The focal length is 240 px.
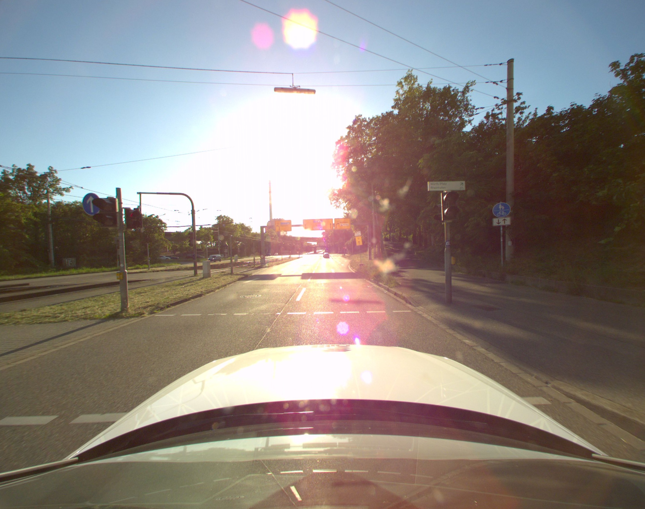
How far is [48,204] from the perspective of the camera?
110 ft

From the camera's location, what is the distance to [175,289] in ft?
35.7

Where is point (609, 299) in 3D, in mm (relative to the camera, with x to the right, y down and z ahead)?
(6608, 1075, 5653)

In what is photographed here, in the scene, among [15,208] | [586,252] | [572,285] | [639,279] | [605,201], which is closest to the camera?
[639,279]

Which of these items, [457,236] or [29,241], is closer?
[457,236]

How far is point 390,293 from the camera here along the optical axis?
897cm

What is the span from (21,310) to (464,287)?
558 inches

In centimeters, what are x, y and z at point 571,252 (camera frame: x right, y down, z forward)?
(942, -4, 931)

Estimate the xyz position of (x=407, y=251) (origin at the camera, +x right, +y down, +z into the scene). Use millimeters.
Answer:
(16413, -406, 49218)

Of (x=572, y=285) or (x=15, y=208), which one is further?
(x=15, y=208)

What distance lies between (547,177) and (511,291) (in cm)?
609

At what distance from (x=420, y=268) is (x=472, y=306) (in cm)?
1214

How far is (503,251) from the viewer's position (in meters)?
12.0

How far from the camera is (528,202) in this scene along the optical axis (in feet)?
37.0

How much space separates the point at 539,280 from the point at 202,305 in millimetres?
10637

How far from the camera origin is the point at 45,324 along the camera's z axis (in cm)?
572

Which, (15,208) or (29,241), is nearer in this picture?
(15,208)

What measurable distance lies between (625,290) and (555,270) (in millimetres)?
2938

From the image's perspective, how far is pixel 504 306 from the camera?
227 inches

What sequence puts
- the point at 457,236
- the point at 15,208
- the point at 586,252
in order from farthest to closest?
the point at 15,208 → the point at 457,236 → the point at 586,252

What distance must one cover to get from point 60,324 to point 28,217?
3950 cm

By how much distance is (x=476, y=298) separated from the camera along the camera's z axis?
6.85 metres

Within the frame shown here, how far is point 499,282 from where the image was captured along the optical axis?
908 centimetres
